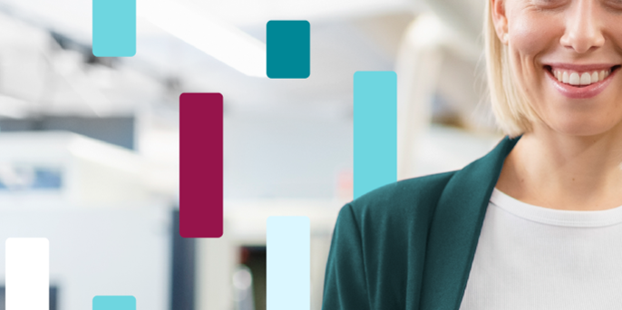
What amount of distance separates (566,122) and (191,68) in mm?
7126

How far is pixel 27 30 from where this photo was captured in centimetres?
698

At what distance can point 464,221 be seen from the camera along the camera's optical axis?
1049mm

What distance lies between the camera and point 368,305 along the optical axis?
105cm

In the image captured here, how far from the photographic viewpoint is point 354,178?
6.56 feet

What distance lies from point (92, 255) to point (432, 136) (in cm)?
388

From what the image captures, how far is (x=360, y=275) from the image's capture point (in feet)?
3.45

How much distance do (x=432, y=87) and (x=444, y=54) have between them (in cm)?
18

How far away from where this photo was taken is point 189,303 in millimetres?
4854

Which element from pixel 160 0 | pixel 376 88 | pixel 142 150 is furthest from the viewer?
pixel 142 150

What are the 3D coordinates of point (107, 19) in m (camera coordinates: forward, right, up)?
(2.15, -0.40, 0.26)

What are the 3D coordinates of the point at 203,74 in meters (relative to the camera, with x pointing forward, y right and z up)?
(8.17, -0.80, 0.60)

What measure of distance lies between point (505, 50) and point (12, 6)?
5.62 meters

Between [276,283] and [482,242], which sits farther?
[276,283]

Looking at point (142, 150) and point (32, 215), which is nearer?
point (32, 215)

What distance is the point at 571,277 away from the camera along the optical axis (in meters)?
1.02

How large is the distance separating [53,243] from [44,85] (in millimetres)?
3479

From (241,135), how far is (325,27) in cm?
269

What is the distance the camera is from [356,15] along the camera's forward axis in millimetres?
5840

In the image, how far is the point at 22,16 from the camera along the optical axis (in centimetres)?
642

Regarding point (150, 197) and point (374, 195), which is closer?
point (374, 195)

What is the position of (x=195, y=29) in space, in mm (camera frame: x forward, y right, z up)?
(4290, -450, 491)

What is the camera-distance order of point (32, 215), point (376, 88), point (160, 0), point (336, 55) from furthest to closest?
1. point (336, 55)
2. point (32, 215)
3. point (160, 0)
4. point (376, 88)
